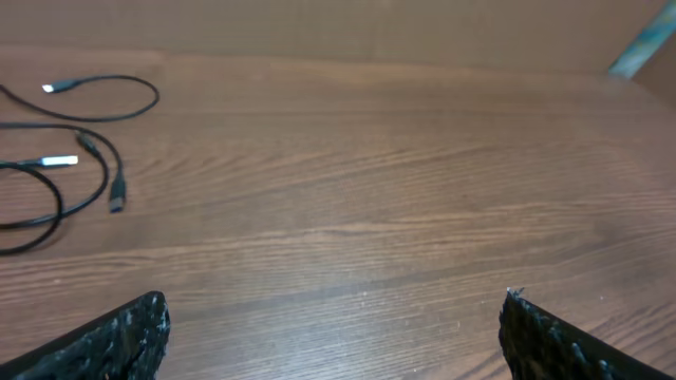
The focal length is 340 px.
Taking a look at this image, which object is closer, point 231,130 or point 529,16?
point 231,130

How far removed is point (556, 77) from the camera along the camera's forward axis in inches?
31.61

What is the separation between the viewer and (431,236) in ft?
1.339

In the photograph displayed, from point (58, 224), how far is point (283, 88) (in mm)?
349

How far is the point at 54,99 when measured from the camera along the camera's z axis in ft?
1.420

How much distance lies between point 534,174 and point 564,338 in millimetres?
532

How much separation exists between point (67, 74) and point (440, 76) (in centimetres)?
62.4

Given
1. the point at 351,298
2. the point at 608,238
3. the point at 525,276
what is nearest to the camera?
the point at 351,298

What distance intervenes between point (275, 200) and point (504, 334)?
327 mm

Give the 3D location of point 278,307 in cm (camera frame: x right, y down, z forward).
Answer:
(-5.6, 10.8, 31.6)

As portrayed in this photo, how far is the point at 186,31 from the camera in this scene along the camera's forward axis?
545mm

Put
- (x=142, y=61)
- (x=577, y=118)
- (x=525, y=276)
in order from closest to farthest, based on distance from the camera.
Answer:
(x=525, y=276)
(x=142, y=61)
(x=577, y=118)

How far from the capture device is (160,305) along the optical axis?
0.299ft

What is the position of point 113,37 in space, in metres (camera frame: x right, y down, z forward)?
(-0.348, -0.236, 0.524)

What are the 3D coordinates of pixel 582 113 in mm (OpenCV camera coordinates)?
(505, -160, 705)

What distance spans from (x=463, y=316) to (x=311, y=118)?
33.2 centimetres

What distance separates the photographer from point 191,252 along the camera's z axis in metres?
0.335

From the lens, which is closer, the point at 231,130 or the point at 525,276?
the point at 525,276

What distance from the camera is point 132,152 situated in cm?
40.2

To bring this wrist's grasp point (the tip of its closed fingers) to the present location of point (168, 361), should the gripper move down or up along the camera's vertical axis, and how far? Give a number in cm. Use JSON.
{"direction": "down", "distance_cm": 10.2}

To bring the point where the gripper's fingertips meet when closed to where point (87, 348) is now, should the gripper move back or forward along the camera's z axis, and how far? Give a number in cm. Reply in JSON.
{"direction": "back", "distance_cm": 3.0}

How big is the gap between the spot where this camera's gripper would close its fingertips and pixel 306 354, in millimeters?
227

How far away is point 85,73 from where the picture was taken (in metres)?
0.478

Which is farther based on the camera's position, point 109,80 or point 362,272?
point 109,80

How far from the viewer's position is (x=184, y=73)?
52.4cm

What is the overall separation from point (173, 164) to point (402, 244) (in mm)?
283

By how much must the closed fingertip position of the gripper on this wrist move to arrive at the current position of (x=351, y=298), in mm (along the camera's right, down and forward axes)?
(13, 72, 241)
